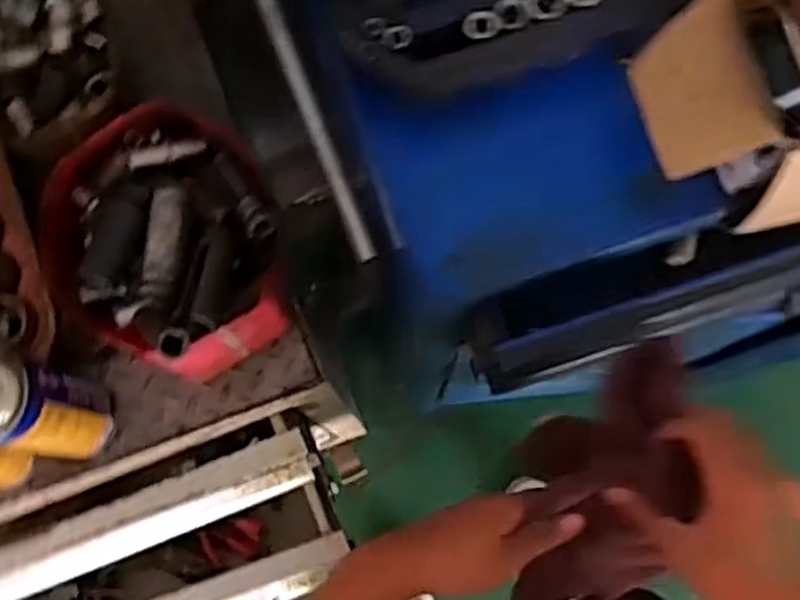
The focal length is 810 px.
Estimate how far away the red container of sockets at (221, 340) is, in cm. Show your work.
Edge pixels: (167, 102), (167, 372)
True size ≈ 20.9 cm
Size in the image = 372 - 102 = 270 px
Depth = focal length · true size / size in the image = 810 · 20.9 / 270 = 62.7 cm
